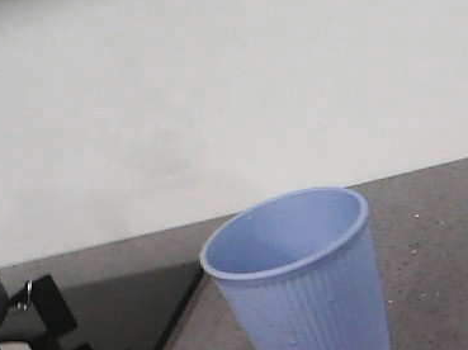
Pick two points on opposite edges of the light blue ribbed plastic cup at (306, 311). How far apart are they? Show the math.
Actual size ≈ 6.7 cm
Edges: (240, 323), (382, 299)
Apparent size = √((382 − 240)² + (323 − 299)²) = 144 px
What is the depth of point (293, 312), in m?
0.27
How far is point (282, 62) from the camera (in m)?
0.55
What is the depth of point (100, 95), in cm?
59.4
